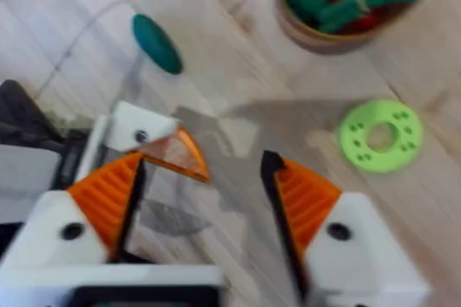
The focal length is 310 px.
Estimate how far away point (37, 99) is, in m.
0.46
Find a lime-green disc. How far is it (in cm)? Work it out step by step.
Location: (384, 111)
Edge pixels: (367, 102), (396, 170)
Span in the image = √((396 − 367)² + (170 − 102)²) = 74 px
True span ≈ 8.8 cm
Distance from the camera = focal length × true span ÷ span in the image = 310 × 8.8 ÷ 74 = 36.9 cm
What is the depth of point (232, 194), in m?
0.43
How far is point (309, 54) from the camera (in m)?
0.39
